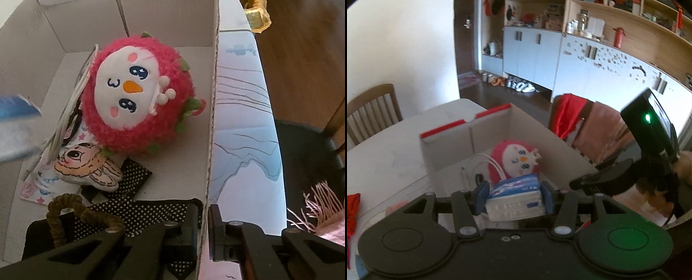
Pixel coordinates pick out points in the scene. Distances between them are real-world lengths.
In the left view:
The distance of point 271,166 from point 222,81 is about 99 millimeters.
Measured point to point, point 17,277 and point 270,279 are 64 millimeters apart.
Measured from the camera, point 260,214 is 191 millimeters away.
